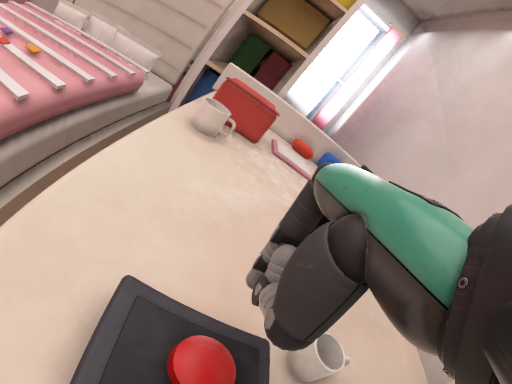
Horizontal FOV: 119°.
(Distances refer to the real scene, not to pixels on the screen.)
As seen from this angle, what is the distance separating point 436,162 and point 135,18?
98.70 inches

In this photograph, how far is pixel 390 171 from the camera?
4.382 ft

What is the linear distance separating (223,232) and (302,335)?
0.358m

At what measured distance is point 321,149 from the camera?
144.5 cm

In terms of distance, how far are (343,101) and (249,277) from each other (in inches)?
96.99

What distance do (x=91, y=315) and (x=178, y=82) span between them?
2168 mm

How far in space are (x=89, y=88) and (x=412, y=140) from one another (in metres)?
1.744

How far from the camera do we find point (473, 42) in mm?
1018

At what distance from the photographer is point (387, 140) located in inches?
59.84

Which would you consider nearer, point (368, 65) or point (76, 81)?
point (76, 81)

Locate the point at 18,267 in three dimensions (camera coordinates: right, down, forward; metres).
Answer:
(-0.251, 0.080, 0.164)

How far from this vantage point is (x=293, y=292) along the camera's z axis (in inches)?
3.93

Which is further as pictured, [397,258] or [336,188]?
[336,188]

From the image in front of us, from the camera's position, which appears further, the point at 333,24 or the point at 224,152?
the point at 333,24

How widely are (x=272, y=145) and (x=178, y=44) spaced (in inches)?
56.35

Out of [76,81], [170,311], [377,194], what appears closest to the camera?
[377,194]

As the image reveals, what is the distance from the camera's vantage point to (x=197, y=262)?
0.355 m

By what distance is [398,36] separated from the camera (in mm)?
1873

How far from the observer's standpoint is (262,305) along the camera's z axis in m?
0.139

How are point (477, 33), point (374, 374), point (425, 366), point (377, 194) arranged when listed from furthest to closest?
point (477, 33) > point (425, 366) > point (374, 374) > point (377, 194)

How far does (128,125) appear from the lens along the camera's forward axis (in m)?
1.373

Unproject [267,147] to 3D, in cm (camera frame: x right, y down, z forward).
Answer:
(5.1, -19.7, 107.4)

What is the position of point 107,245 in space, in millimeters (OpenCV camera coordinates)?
(-191, 69, 271)
